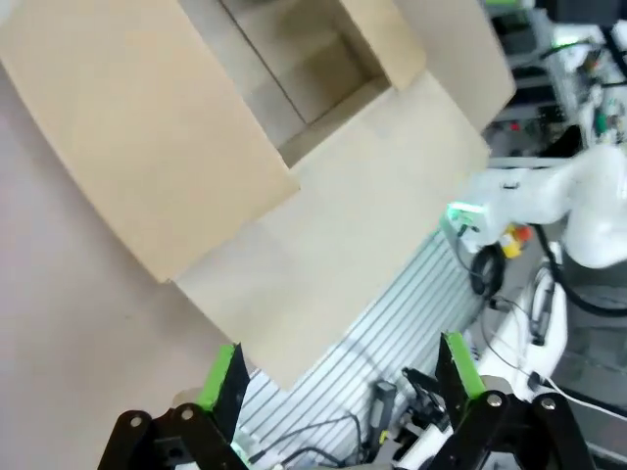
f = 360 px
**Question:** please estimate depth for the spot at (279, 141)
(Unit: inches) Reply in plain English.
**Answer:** The image puts the spot at (279, 141) at a depth of 15.2 inches.

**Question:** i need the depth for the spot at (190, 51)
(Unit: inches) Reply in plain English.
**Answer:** The scene depth at the spot at (190, 51) is 7.3 inches.

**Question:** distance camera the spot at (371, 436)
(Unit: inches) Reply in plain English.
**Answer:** In this image, the depth of the spot at (371, 436) is roughly 29.3 inches.

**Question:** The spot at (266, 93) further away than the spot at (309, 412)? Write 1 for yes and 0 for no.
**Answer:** 0

